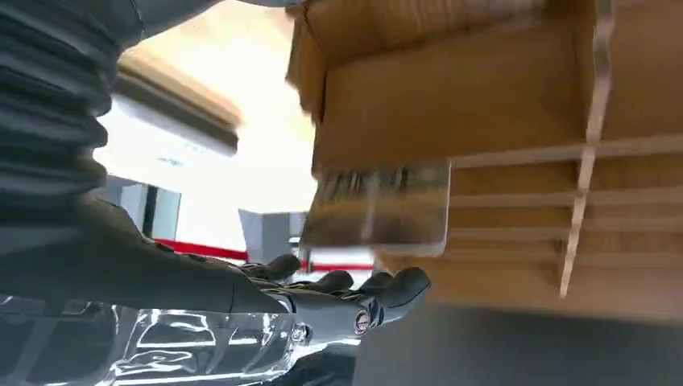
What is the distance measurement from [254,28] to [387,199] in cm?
13.2

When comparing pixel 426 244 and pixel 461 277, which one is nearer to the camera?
pixel 426 244

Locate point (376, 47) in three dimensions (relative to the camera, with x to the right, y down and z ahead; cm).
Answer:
(1.6, -6.7, 15.8)

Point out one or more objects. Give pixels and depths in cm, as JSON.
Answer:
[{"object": "card", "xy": [378, 207], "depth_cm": 13.2}]

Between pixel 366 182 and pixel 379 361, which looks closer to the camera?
pixel 366 182

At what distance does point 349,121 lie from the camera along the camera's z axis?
154 millimetres

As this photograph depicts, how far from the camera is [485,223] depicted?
16.8cm

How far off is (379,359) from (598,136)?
0.884 feet

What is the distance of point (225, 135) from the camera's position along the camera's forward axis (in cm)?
31.4

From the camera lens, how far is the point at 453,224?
174 millimetres

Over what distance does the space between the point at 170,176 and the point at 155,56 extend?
324 millimetres

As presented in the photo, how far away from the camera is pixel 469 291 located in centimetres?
23.3

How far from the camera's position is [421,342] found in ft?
1.000

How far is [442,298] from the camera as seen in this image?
23.9cm

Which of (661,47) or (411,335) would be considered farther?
(411,335)

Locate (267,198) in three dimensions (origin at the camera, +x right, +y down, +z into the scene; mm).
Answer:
(-138, 5, 646)

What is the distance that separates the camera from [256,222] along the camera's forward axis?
169.0 centimetres

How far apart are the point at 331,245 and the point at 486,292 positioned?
0.483ft
